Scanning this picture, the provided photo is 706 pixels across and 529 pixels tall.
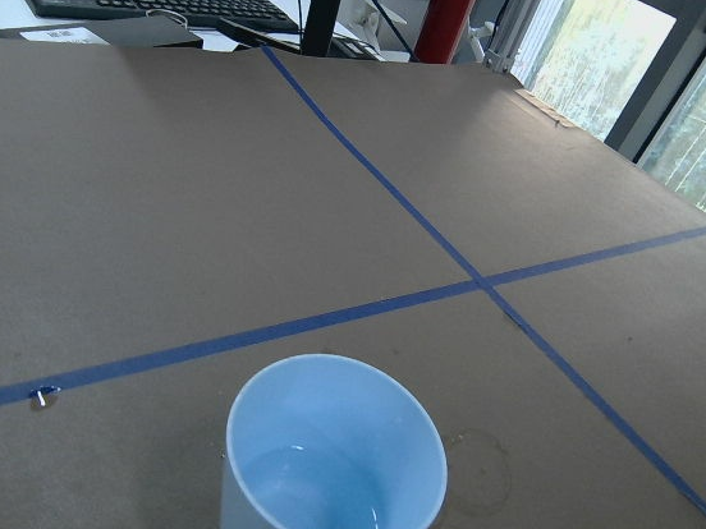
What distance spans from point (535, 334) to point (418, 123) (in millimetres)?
349

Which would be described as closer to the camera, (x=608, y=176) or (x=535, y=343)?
(x=535, y=343)

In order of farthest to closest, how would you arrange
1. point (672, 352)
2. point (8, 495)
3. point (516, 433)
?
1. point (672, 352)
2. point (516, 433)
3. point (8, 495)

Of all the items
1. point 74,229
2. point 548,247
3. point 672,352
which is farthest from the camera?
point 548,247

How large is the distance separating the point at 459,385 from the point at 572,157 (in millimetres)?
484

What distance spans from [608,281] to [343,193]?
228mm

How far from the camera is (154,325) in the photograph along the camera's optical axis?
0.30 metres

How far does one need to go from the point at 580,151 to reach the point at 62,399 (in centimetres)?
68.3

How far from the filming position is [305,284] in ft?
1.22

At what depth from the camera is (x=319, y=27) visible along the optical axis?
2.750ft

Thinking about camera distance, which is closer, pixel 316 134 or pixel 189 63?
pixel 316 134

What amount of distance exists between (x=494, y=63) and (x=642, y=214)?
1.398 ft

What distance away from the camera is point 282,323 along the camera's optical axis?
1.096 ft

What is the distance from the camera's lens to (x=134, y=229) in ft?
1.20

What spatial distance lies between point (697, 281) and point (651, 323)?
0.12 meters

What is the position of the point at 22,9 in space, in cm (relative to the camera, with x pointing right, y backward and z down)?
(-48.9, -85.0, -37.8)

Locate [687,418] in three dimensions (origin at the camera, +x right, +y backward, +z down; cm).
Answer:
(20.7, -37.2, 9.5)

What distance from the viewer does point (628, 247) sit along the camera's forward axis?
0.56m

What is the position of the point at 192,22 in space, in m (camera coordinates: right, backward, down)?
(-0.243, -0.877, -0.367)

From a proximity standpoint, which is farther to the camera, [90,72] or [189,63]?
[189,63]

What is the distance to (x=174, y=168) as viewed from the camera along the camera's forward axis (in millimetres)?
440

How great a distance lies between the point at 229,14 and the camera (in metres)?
0.91

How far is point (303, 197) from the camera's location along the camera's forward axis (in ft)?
1.51
